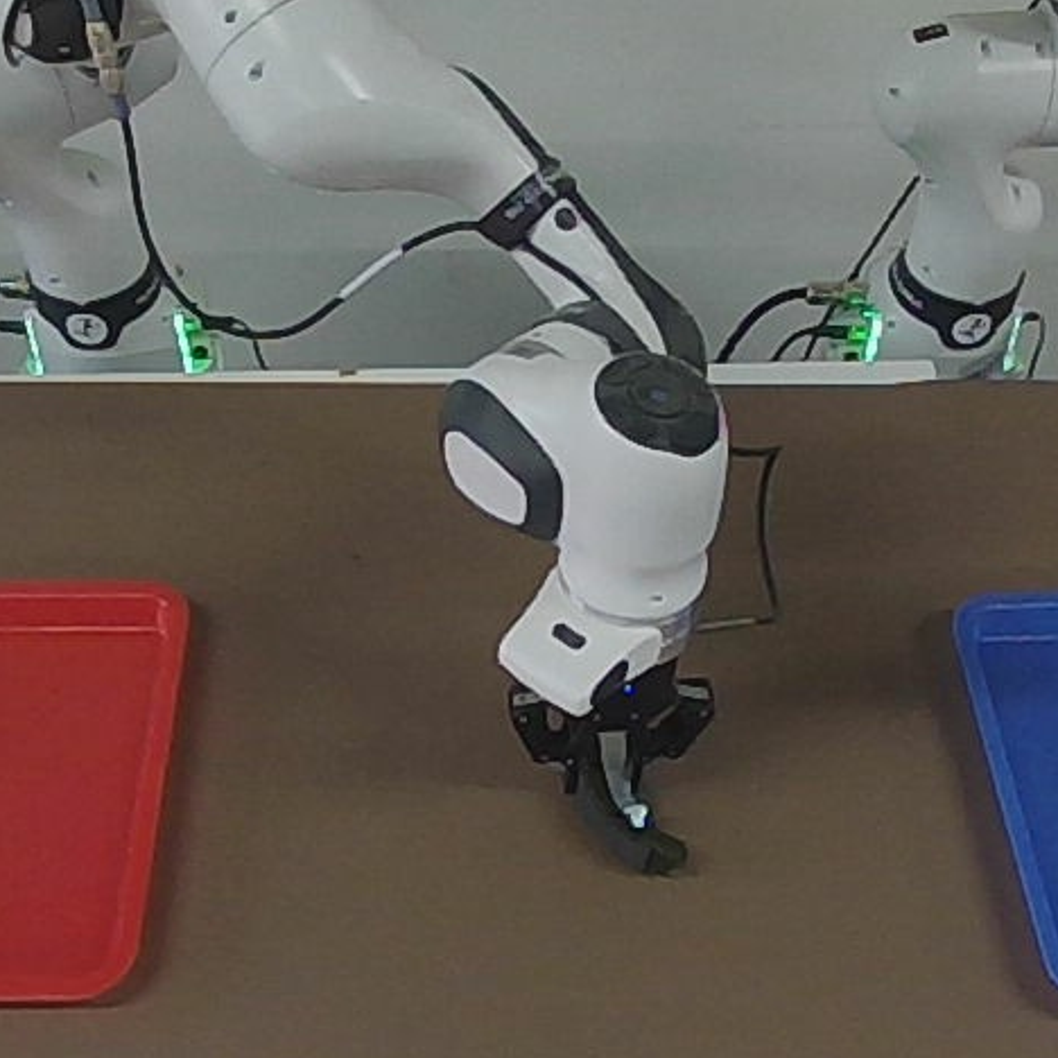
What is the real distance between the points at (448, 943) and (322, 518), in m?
0.391
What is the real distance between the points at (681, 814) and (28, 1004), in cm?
45.6
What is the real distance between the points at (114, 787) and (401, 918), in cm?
23.2
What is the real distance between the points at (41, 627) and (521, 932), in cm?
44.6
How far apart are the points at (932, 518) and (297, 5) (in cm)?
66.3
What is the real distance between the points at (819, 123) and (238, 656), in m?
1.134
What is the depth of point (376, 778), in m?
1.005
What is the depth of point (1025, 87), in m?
1.113
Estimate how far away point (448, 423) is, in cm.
79.2
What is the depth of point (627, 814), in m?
0.961
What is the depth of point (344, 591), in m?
1.104
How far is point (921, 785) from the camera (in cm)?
101.3
